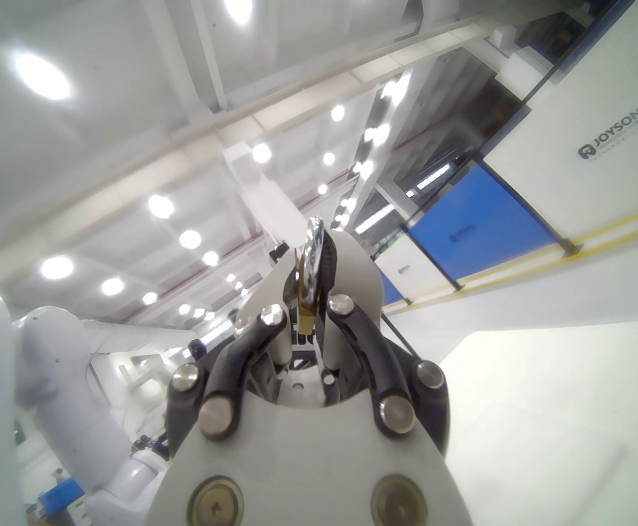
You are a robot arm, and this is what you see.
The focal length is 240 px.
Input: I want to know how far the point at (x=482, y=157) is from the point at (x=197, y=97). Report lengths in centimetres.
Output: Somewhere around 290.0cm.
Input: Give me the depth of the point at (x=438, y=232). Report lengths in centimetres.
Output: Around 278.9cm.
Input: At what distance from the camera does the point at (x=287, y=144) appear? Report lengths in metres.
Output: Estimated at 3.576m.
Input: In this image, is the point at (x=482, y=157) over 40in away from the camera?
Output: Yes
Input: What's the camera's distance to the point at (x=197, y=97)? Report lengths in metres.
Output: About 2.565m from the camera.
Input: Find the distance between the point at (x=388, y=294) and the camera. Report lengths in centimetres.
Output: About 471.6cm.
